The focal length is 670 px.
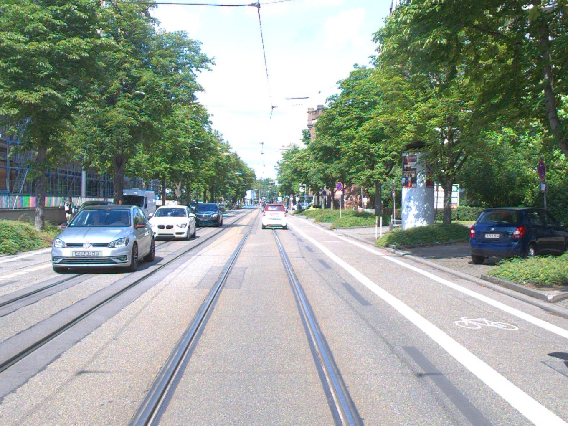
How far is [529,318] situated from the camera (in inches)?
378

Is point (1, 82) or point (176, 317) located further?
point (1, 82)

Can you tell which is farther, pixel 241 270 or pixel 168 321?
pixel 241 270

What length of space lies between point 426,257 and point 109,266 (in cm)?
988

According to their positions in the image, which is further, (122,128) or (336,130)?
(336,130)

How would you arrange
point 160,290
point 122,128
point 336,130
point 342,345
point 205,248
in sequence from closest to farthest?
point 342,345 < point 160,290 < point 205,248 < point 122,128 < point 336,130

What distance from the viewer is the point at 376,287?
12.8 m

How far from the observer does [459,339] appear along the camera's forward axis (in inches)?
310

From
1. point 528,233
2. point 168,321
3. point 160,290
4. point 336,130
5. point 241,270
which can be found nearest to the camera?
point 168,321

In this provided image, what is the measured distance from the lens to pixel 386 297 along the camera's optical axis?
1131 cm

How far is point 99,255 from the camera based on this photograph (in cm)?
1435

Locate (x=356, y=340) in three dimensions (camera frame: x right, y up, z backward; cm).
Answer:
(82, -137, -765)

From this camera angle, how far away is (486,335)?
8225mm

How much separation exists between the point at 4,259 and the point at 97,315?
1168 centimetres

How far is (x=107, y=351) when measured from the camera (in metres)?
6.89

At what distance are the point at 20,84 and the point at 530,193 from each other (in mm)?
22586

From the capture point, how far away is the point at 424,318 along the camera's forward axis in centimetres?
924

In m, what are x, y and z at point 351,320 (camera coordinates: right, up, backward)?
(0.89, -1.36, -9.00)

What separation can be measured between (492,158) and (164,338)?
86.6ft

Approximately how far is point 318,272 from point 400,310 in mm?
5433

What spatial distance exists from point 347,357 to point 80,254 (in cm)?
927

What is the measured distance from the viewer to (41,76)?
25.6 m

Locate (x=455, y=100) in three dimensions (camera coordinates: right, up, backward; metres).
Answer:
(7.77, 4.82, -30.51)
